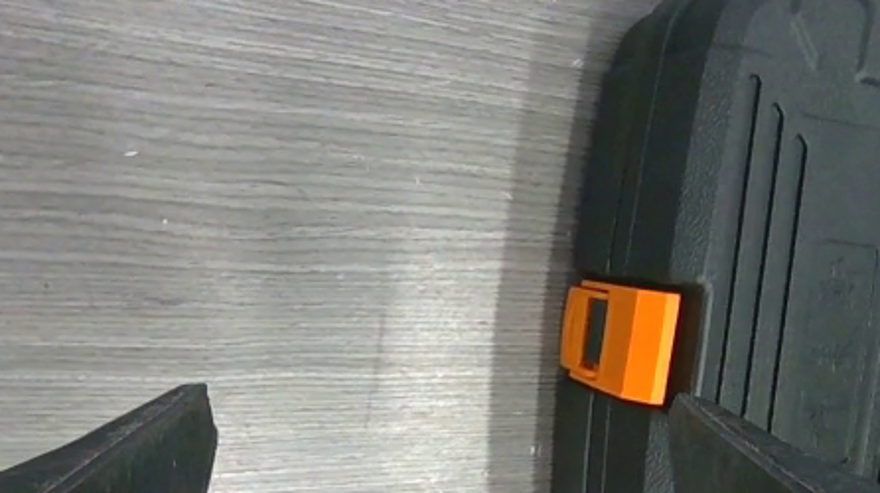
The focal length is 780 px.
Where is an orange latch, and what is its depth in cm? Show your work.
Location: (618, 328)
Edge pixels: (610, 392), (625, 287)
Span in pixels = sqrt((625 - 610)^2 + (392 - 287)^2) = 106 px
True span ≈ 3.5 cm
Distance from the camera = focal length * true span / span in pixels = 780 * 3.5 / 106 = 25.8 cm
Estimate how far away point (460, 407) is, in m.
0.287
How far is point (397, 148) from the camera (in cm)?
26.4
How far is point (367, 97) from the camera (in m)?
0.257
